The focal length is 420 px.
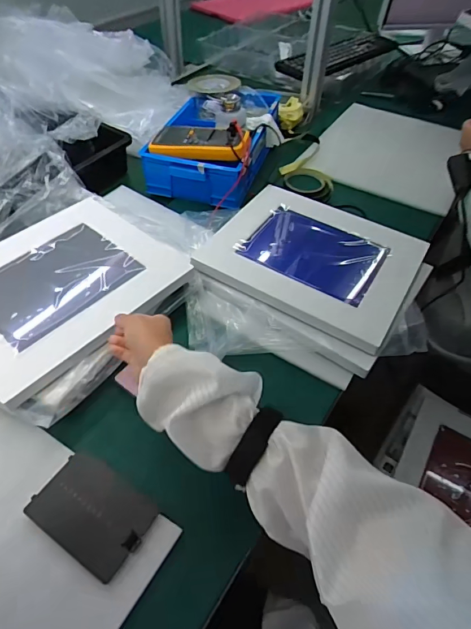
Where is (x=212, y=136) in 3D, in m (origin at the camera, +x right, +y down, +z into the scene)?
(-0.042, -0.327, 0.768)

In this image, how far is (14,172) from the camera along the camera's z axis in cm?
70.1

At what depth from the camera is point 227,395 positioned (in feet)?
1.242

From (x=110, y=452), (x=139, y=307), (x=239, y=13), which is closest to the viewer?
(x=110, y=452)

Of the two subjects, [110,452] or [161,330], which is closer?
[161,330]

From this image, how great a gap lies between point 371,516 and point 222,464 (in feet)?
0.423

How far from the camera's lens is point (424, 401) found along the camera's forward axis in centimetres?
99.9

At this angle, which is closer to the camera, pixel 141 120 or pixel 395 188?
pixel 395 188

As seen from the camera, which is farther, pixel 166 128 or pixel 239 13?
pixel 239 13

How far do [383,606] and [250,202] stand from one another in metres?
0.604

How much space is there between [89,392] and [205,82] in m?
0.783

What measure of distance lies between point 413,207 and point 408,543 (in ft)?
2.231

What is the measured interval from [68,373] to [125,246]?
0.228 meters

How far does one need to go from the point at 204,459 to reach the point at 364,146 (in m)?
0.836

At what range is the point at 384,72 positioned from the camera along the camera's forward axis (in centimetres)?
121.2

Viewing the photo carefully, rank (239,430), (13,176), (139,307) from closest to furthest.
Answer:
(239,430)
(139,307)
(13,176)

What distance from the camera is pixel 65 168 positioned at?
2.333 feet

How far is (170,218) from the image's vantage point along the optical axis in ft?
2.455

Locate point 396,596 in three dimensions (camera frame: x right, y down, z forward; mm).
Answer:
(102, 179, 265)

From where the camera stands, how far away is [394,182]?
0.859 meters

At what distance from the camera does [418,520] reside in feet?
1.037

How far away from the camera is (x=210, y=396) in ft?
1.198

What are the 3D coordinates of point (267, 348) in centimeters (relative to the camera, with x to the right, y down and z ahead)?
(4.5, 4.7, 58.4)
